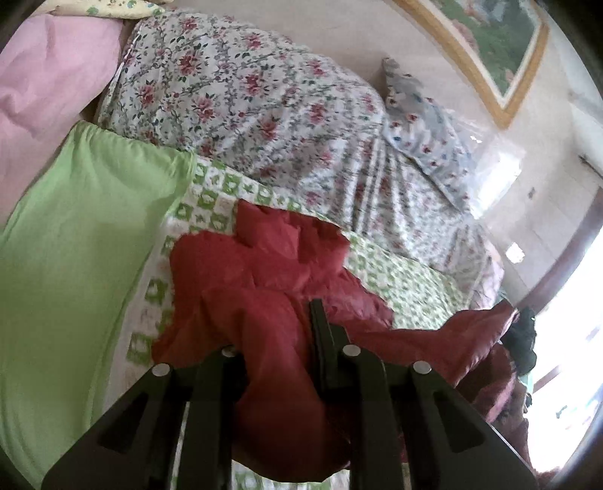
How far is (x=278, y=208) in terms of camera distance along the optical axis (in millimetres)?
482

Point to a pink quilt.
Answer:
[45, 87]

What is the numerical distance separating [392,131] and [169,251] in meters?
0.552

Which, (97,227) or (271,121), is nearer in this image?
(97,227)

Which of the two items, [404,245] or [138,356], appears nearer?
[138,356]

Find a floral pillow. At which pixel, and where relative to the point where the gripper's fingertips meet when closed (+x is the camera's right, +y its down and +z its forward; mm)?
[426, 128], offset (366, -352, 358)

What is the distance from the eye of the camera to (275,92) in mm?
385

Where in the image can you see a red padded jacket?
(264,271)

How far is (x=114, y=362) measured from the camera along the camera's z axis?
0.185 metres

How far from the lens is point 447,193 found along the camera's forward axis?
0.655 meters

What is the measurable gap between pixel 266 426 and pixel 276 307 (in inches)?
2.30

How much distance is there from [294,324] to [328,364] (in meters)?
0.030

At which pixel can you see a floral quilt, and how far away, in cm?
[264,94], 38.4 cm

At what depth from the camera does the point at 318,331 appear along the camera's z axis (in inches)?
3.76

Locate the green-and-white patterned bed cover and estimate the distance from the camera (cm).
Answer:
(407,283), 68.7 cm

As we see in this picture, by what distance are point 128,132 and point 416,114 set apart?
2.319ft

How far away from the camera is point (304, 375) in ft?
0.252

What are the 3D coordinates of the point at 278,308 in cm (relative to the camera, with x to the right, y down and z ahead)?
(-0.6, 3.0, 11.0)

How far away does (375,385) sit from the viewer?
61mm

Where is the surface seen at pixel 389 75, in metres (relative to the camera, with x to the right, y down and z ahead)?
(0.286, -0.498, 0.493)

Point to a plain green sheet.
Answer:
(75, 245)

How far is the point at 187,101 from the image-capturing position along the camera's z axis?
36.4 cm

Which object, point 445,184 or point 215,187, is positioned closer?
point 215,187
